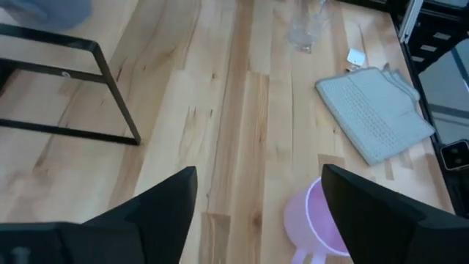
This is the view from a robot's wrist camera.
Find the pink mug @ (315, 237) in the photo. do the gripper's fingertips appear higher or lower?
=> In the photo, the gripper's fingertips appear higher than the pink mug @ (315, 237).
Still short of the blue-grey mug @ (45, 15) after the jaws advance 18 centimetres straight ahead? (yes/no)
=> no
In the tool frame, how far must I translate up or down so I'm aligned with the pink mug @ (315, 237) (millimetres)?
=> The gripper should go 125 millimetres down.
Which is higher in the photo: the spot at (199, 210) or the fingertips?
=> In the photo, the fingertips appear higher than the spot at (199, 210).
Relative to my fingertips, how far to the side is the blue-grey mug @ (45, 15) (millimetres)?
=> 180 millimetres left, roughly.
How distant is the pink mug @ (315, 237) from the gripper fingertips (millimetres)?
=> Close to 171 millimetres.
